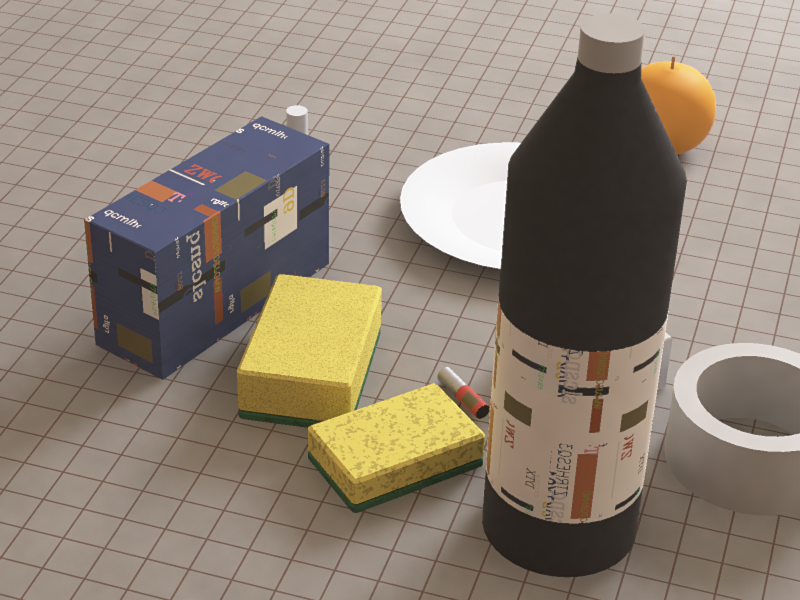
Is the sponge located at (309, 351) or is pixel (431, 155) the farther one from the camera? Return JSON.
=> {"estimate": "pixel (431, 155)"}
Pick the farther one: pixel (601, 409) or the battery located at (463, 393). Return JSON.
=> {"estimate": "battery located at (463, 393)"}
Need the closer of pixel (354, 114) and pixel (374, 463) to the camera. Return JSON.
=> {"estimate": "pixel (374, 463)"}
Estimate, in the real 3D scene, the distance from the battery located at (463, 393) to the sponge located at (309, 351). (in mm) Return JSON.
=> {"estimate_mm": 99}
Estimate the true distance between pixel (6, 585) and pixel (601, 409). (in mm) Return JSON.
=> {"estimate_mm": 334}
